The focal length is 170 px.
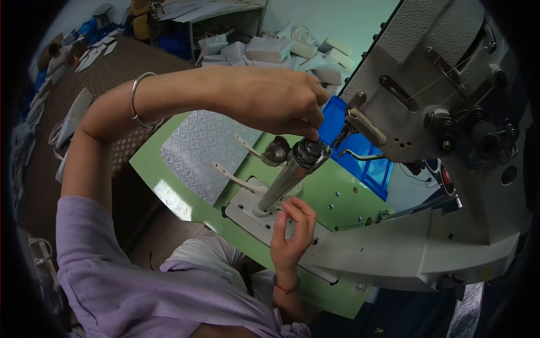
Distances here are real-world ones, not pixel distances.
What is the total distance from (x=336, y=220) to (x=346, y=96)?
666 millimetres

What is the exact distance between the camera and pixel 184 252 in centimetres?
47.2

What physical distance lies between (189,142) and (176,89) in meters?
0.461

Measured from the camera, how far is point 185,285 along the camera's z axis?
0.153 meters

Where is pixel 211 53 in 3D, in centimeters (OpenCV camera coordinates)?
(-72.0, -132.1, 157.4)

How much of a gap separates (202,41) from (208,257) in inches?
87.79

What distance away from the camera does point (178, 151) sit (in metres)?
0.511

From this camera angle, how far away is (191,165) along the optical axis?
52.3cm

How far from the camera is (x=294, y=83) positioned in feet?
0.470

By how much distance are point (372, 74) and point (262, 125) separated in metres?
0.110

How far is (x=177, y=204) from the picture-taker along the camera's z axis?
0.553 metres

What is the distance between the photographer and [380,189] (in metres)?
0.777

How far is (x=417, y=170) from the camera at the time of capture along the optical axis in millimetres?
147

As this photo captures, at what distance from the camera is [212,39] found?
1.585 metres

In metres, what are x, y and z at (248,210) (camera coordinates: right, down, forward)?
(-0.089, 0.144, 0.579)

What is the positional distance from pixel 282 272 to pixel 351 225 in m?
0.519

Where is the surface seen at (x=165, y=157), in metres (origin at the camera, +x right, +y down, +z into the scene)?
(-0.367, -0.035, 0.503)
